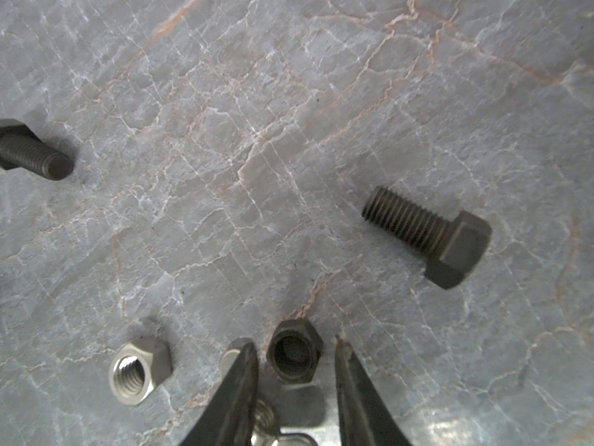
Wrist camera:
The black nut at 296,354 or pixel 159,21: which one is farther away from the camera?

pixel 159,21

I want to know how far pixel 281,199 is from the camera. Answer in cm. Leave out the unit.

11.9

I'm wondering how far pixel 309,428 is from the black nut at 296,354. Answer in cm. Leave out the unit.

3.1

